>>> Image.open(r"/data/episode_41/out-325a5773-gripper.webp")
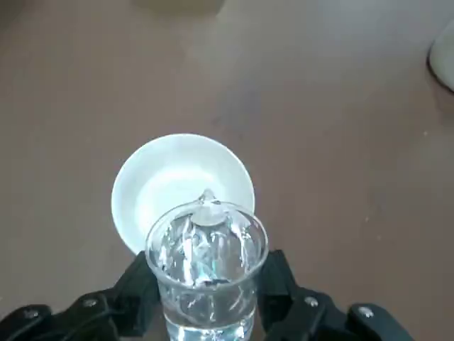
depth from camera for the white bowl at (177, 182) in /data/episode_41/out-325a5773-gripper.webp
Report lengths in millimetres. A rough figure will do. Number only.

264

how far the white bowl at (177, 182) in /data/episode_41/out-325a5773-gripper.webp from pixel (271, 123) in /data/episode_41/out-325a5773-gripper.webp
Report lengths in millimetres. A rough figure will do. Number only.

138

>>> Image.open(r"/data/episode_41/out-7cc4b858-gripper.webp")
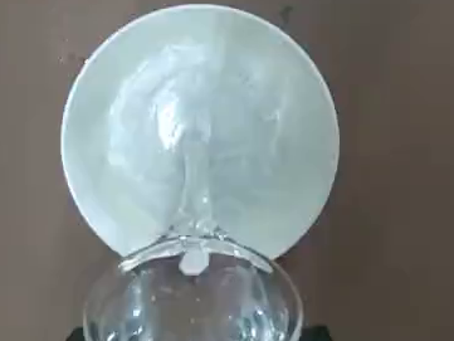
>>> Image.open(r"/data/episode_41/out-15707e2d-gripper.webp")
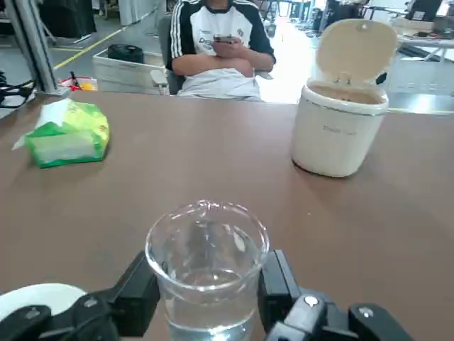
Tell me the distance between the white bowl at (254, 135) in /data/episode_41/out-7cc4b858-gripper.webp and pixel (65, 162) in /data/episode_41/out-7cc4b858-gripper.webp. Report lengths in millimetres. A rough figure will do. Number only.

85

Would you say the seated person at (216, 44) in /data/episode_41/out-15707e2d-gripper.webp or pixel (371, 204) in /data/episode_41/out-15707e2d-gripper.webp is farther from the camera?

seated person at (216, 44) in /data/episode_41/out-15707e2d-gripper.webp

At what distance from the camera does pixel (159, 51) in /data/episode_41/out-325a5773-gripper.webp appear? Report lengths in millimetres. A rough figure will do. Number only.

337

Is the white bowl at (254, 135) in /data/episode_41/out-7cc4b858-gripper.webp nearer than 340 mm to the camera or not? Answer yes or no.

yes

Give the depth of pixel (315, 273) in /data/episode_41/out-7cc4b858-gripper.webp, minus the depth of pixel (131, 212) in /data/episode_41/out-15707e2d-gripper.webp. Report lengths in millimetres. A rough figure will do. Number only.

-99

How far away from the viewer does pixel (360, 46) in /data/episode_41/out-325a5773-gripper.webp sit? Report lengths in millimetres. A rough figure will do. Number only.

410

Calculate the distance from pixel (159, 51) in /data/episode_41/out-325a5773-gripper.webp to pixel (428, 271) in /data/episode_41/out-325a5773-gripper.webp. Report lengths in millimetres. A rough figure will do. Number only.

399

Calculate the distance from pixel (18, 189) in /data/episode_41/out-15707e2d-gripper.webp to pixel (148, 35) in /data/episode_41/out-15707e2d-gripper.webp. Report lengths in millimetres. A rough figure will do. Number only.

5119

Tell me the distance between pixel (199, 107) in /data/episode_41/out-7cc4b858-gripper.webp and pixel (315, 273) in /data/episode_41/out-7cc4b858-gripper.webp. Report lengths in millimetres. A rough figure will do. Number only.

115

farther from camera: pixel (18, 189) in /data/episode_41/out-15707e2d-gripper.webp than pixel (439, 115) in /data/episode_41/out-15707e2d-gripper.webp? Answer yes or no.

no

